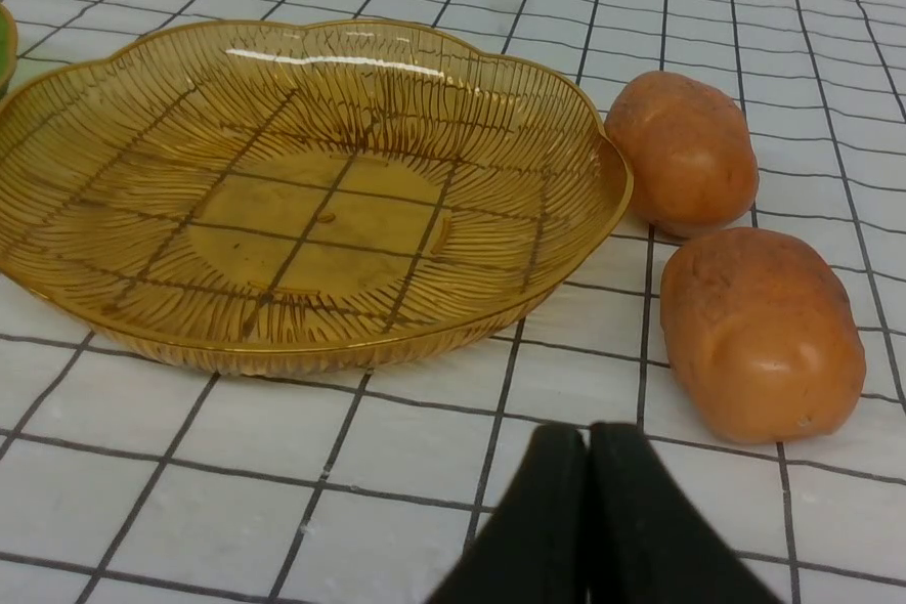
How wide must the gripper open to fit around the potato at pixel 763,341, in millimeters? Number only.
63
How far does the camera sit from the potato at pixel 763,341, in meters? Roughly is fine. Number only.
0.30
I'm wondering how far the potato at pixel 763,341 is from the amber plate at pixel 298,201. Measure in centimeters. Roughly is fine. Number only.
22
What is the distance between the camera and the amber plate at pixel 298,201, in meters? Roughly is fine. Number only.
0.41
